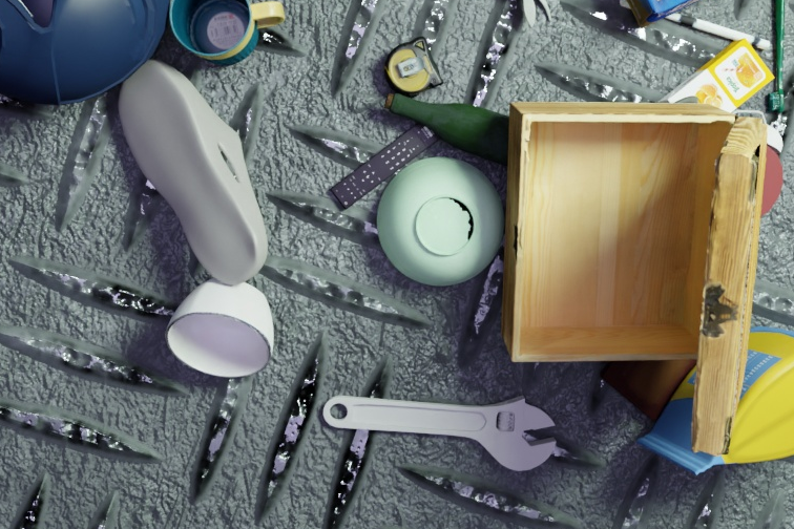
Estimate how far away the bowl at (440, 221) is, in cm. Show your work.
Edge pixels: (440, 157), (440, 286)
Actual size ≈ 14.7 cm
Apparent size = 286 - 157 = 129 px
Focal length ≈ 960 px
Depth = focal length * actual size / apparent size = 960 * 14.7 / 129 = 109.4 cm
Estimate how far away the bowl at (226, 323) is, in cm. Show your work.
Edge pixels: (166, 329), (274, 329)
Actual size ≈ 11.8 cm
Apparent size = 274 - 166 = 108 px
Depth = focal length * actual size / apparent size = 960 * 11.8 / 108 = 104.9 cm
